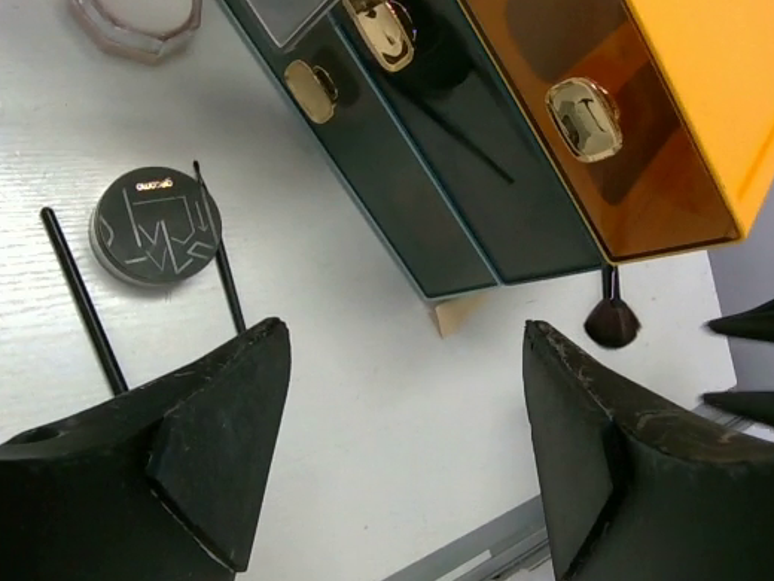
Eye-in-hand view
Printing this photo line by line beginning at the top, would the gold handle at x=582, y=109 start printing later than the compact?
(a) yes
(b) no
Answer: b
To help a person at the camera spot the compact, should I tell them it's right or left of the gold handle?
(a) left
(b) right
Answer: a
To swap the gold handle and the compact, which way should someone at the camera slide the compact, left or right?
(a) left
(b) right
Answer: b
